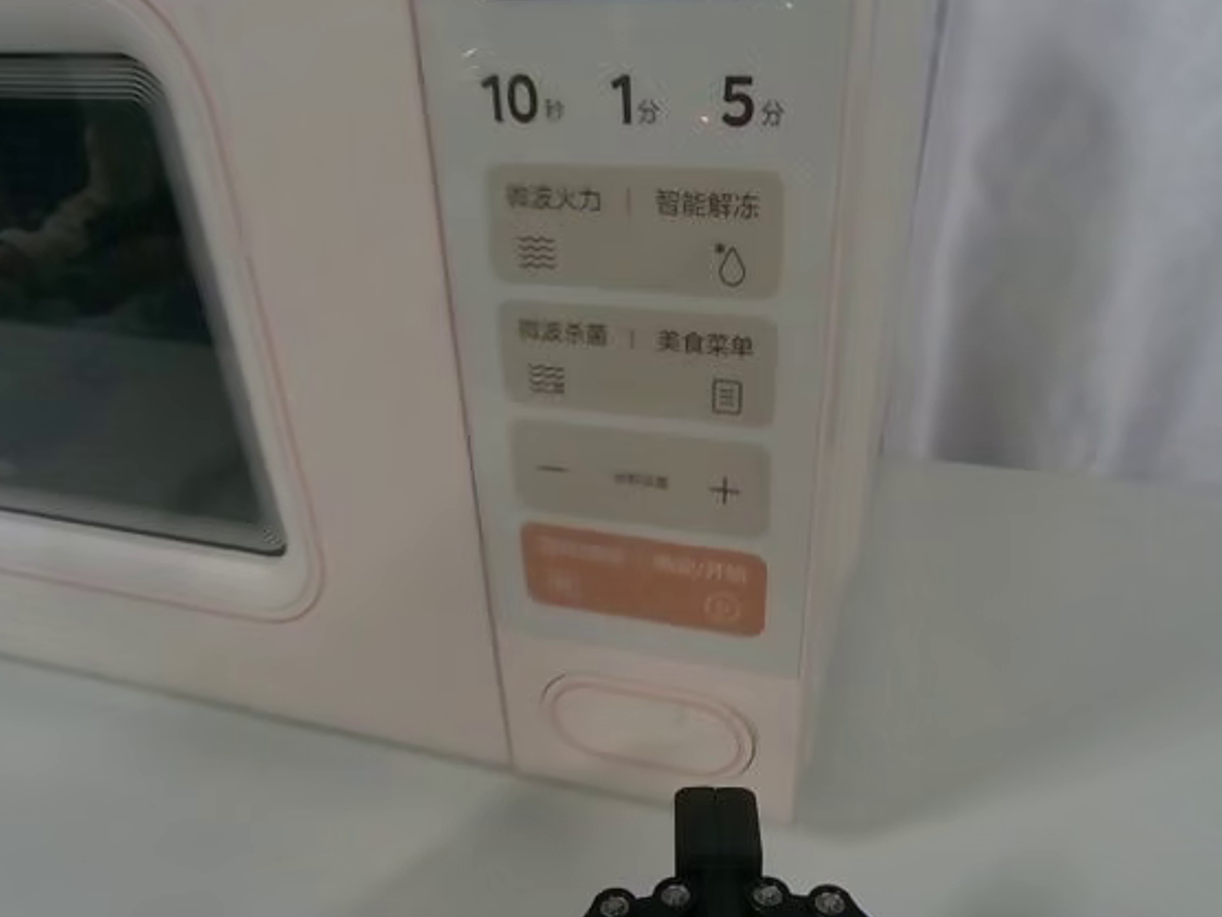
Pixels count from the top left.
### Looking at this picture, how long is the button?
56 millimetres

### which one is more distant the button or the control panel
the button

### Checking: how far is the orange key from my camera right now?
204 millimetres

### Give an estimate of the overall length of the orange key.
59 millimetres

